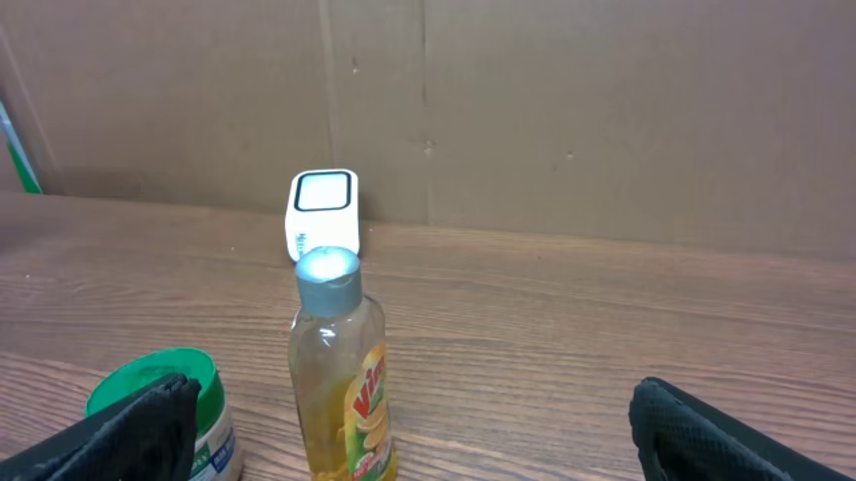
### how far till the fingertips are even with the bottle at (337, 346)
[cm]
Roughly 9.8 cm.

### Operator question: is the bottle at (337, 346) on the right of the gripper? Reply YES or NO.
NO.

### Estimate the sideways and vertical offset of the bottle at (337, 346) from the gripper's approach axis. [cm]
Left: 4.3 cm, then down: 6.4 cm.

